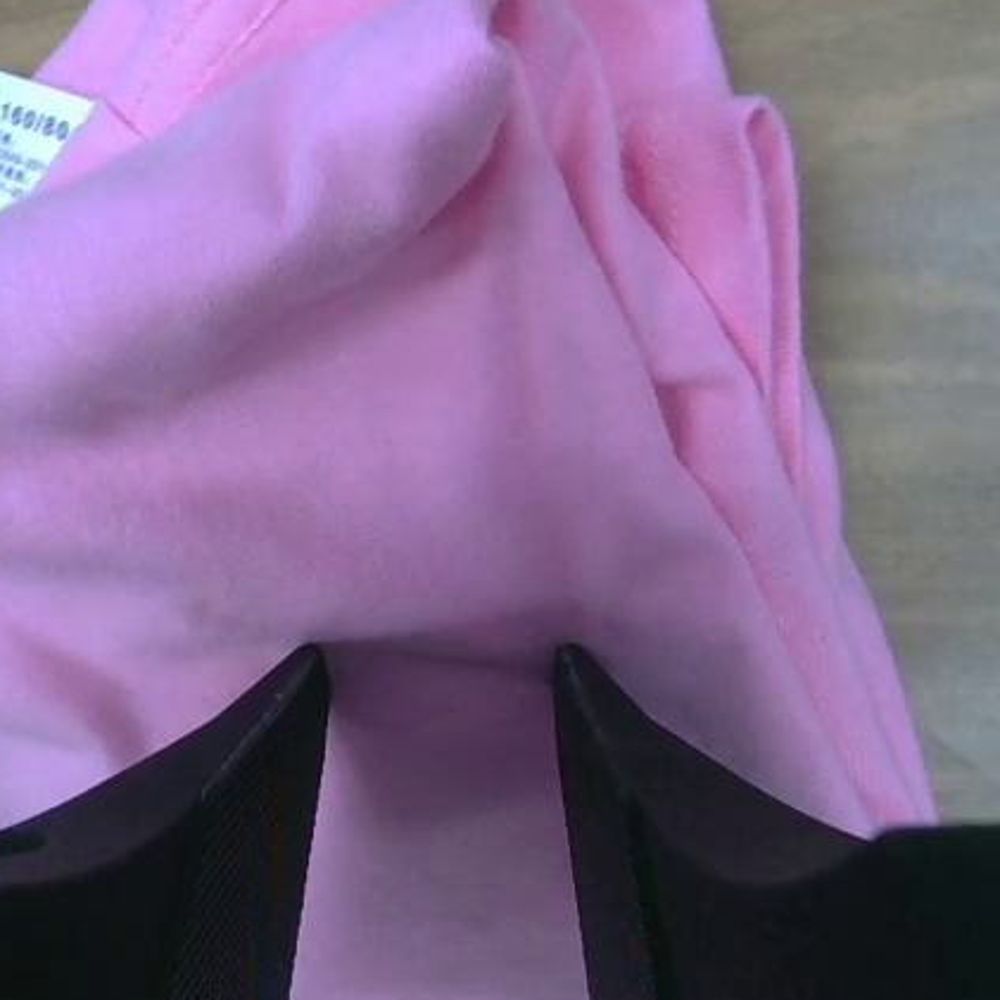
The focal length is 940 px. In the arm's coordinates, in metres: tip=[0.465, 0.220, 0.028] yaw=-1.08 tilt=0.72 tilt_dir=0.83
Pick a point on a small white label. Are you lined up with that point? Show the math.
Small white label: pixel (17, 124)
Spot straight below the gripper: (436, 669)
Error right in the picture ≈ -0.075 m
Error up in the picture ≈ 0.089 m
Picture right, in the arm's axes = (cos(yaw), sin(yaw)) = (cos(-1.08), sin(-1.08)) = (0.471, -0.882)
Picture up, in the arm's axes = (-sin(yaw), cos(yaw)) = (0.882, 0.471)
Move = error right * picture right + error up * picture up = -0.075 * (0.471, -0.882) + 0.089 * (0.882, 0.471) = (0.043, 0.108) m
New position = tip + move = (0.465, 0.220) + (0.043, 0.108) = (0.508, 0.328) m
Distance to move = sqrt(0.043^2 + 0.108^2) = 0.116 m
Lined up (within 0.02 m)? 0.116 >= 0.02, so no
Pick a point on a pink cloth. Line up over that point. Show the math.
Pink cloth: pixel (381, 340)
Spot straight below the gripper: (436, 669)
Error right in the picture ≈ -0.003 m
Error up in the picture ≈ 0.052 m
Picture right, in the arm's axes = (cos(yaw), sin(yaw)) = (cos(-1.08), sin(-1.08)) = (0.471, -0.882)
Picture up, in the arm's axes = (-sin(yaw), cos(yaw)) = (0.882, 0.471)
Move = error right * picture right + error up * picture up = -0.003 * (0.471, -0.882) + 0.052 * (0.882, 0.471) = (0.044, 0.027) m
New position = tip + move = (0.465, 0.220) + (0.044, 0.027) = (0.509, 0.247) m
Distance to move = sqrt(0.044^2 + 0.027^2) = 0.052 m
Lined up to begin with (within 0.02 m)? 0.052 >= 0.02, so no
